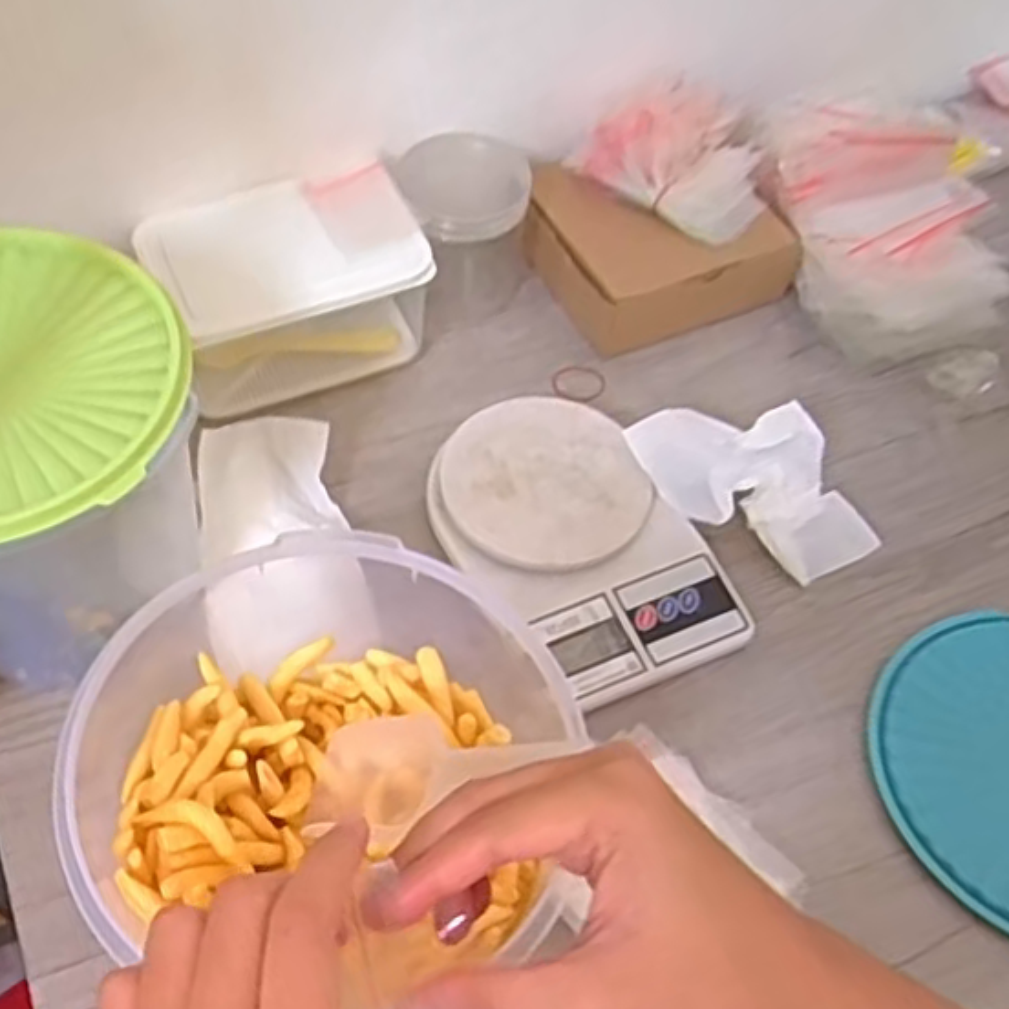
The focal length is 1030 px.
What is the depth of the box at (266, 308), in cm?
73.3
